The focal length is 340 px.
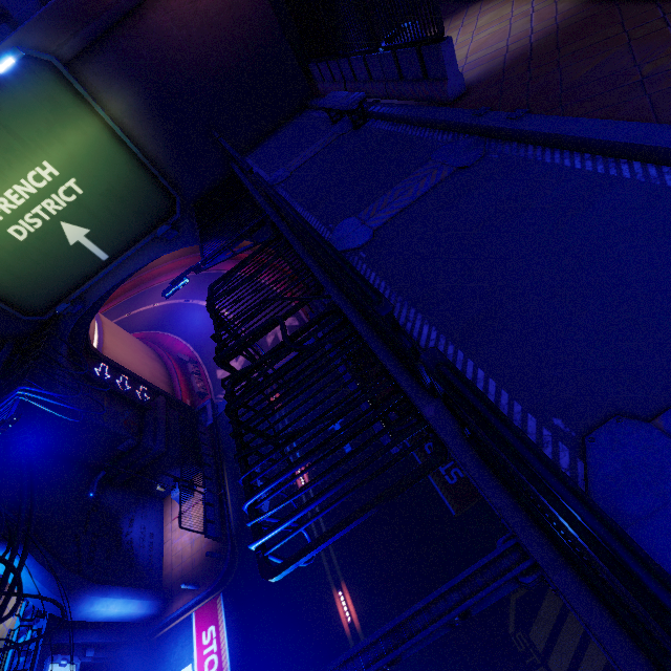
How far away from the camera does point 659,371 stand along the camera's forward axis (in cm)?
252

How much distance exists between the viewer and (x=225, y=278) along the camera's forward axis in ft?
26.0

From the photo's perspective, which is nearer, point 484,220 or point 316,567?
point 484,220

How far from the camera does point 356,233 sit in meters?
5.69

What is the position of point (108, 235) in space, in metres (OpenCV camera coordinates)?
(-8.48, -3.74, 12.53)

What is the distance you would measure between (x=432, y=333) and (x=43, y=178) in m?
13.8

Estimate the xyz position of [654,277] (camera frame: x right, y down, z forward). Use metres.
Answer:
(2.81, -0.51, 2.96)

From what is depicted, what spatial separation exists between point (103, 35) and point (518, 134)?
12576 mm

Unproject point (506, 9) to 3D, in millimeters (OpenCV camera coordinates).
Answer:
(4363, -8286, 8539)

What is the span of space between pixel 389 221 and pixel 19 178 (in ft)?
41.4

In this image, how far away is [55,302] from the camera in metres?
13.1

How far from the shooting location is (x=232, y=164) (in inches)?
499

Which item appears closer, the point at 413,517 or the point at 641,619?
the point at 641,619

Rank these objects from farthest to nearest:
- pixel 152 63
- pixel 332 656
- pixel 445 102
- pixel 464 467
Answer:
pixel 332 656 → pixel 152 63 → pixel 445 102 → pixel 464 467

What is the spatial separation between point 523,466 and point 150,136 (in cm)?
1490

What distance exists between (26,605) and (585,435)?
22314mm

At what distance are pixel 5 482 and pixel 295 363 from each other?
18.6m

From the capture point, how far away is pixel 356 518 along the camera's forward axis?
10.3 ft

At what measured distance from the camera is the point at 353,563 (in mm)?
14703

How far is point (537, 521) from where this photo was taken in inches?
86.1

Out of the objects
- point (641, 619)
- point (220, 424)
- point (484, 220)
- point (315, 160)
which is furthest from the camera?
point (220, 424)

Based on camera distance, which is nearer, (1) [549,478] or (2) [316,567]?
(1) [549,478]

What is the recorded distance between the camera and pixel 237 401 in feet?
16.0
